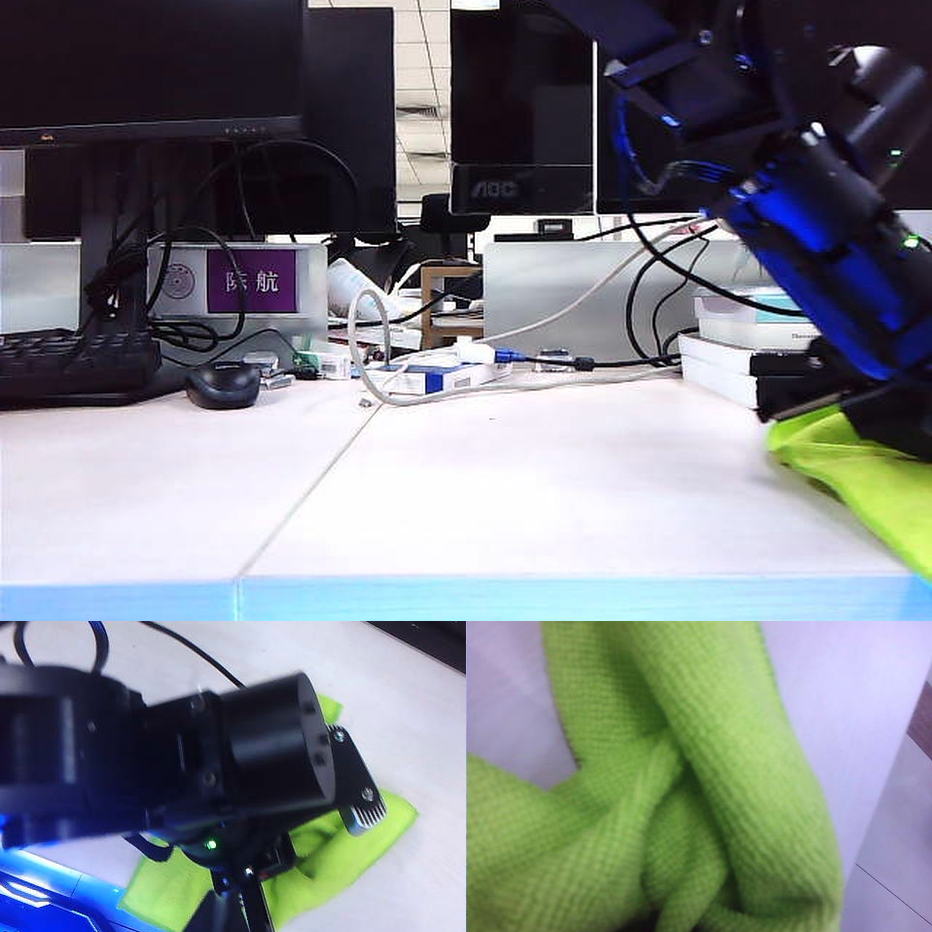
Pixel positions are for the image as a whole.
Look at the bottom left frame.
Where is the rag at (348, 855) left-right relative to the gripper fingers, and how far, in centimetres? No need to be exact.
7 centimeters to the right
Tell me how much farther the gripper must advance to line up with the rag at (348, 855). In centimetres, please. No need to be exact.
18 centimeters
